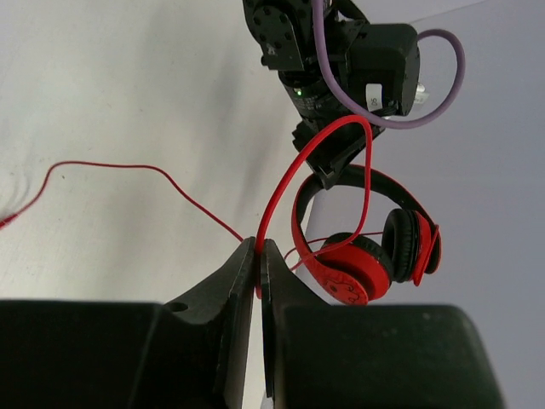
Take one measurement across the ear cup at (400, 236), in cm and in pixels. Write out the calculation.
True span ≈ 8.4 cm
Endpoints: (400, 209), (400, 282)
Apparent span = 282 - 209 = 73 px
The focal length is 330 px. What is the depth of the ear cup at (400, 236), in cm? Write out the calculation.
Depth = focal length · true span / apparent span = 330 · 8.4 / 73 = 38.0 cm
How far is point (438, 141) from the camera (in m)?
0.66
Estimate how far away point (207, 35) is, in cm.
55.5
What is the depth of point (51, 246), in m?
0.41
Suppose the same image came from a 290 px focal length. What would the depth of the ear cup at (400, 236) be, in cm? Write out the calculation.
Depth = focal length · true span / apparent span = 290 · 8.4 / 73 = 33.4 cm
